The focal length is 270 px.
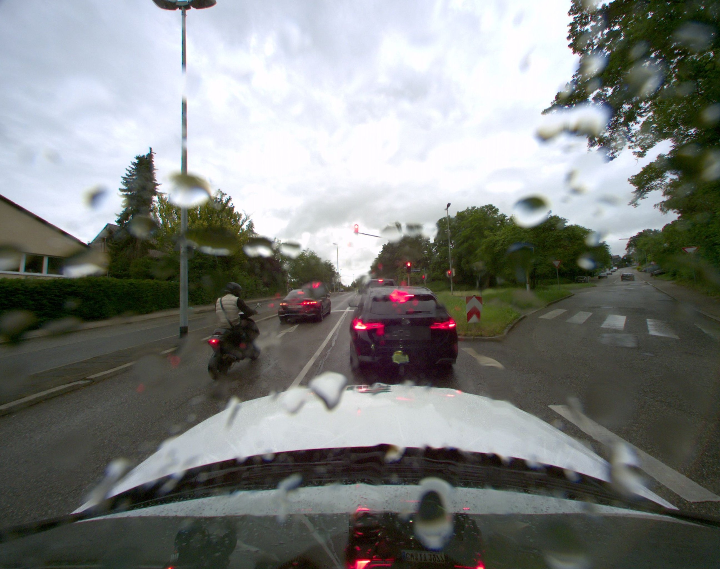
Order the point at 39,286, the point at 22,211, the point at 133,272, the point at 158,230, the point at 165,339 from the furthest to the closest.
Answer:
the point at 158,230 → the point at 133,272 → the point at 22,211 → the point at 39,286 → the point at 165,339

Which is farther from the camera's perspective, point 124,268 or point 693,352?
point 124,268

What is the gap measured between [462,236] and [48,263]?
4557 cm

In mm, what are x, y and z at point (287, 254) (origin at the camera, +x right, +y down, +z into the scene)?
(-20546, -7430, 71784)

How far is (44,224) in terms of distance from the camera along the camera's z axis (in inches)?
749

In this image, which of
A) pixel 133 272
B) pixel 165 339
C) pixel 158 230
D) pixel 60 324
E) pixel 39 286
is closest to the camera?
pixel 165 339

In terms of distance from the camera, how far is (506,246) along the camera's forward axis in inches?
697

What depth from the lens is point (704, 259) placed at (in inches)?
636

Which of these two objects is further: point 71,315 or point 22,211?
point 22,211

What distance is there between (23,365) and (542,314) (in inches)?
630

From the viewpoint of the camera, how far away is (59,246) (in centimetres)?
1973

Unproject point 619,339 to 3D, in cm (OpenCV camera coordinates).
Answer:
(619, 135, 654)

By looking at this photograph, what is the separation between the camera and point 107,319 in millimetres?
15170

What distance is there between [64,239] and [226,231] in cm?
1096

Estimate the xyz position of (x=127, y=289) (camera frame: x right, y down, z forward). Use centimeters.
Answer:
(-1436, 37, 1632)

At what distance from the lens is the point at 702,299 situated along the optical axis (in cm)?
1350

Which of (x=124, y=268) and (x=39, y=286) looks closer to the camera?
(x=39, y=286)

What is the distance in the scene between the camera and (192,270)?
23.2m

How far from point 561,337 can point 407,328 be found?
17.4 ft

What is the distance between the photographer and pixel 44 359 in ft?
21.5

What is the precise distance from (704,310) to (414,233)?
51.0m

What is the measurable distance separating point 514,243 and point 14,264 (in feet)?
125

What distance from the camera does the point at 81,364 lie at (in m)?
5.28
